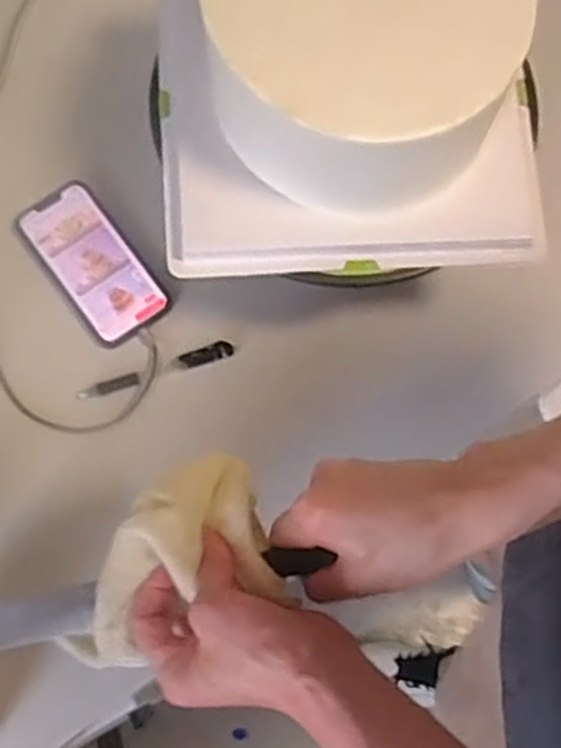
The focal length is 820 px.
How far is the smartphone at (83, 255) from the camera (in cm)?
71.9
